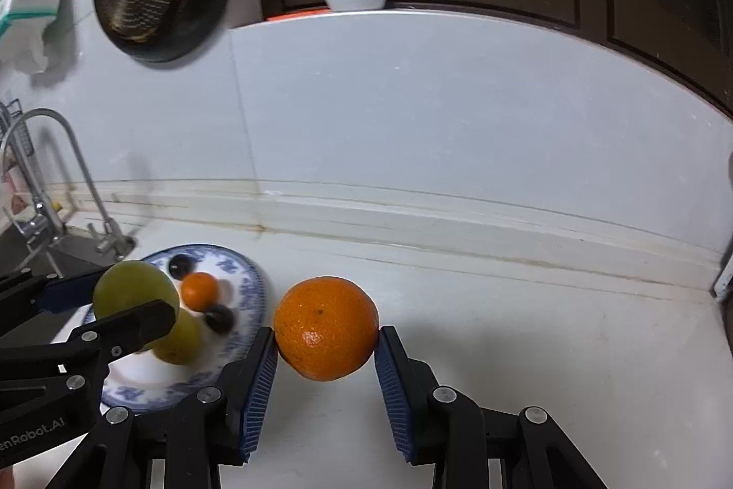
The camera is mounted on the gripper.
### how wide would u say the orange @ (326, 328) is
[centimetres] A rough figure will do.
roughly 4 cm

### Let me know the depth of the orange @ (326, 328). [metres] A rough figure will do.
roughly 0.10 m

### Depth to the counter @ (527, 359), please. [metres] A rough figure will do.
roughly 0.22 m

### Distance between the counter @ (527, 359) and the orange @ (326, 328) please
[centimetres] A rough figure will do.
roughly 22 cm

